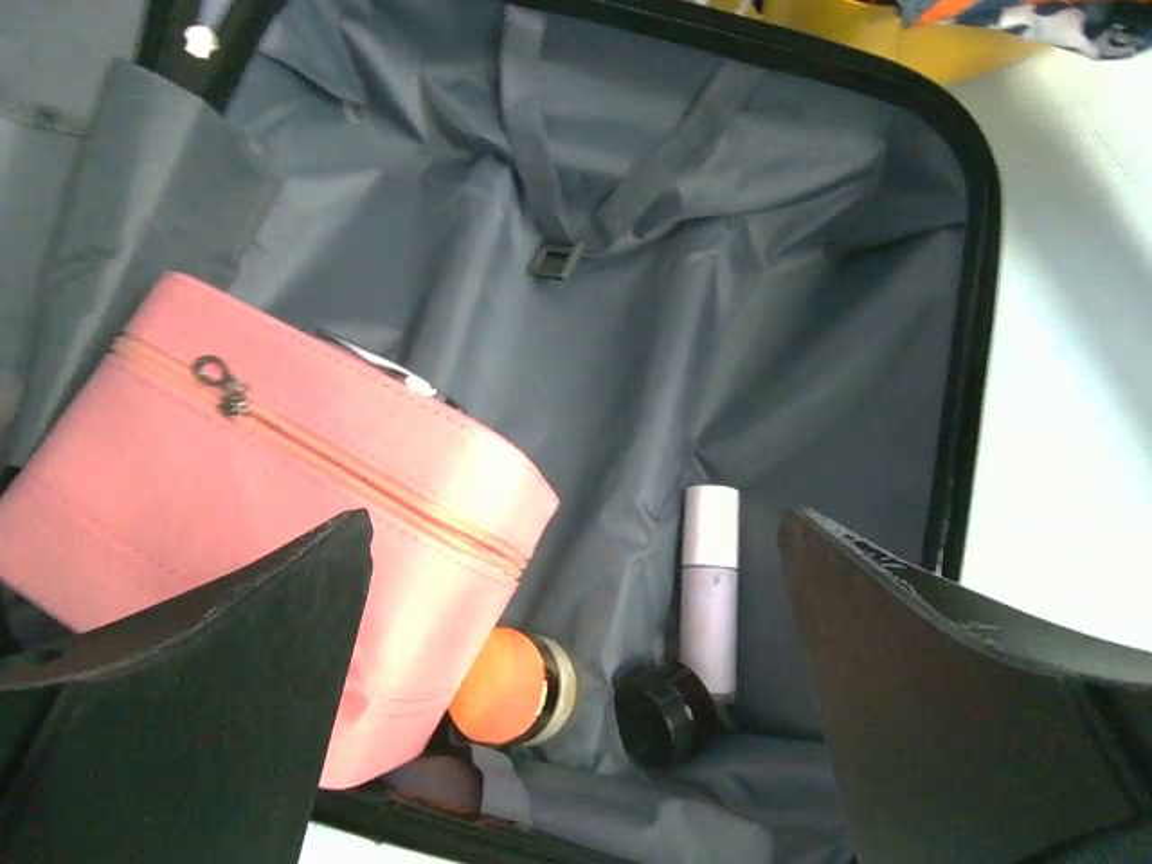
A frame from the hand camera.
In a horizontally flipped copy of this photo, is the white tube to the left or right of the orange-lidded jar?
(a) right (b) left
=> (b)
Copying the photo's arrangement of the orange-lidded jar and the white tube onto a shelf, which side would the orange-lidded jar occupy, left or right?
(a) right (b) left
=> (b)
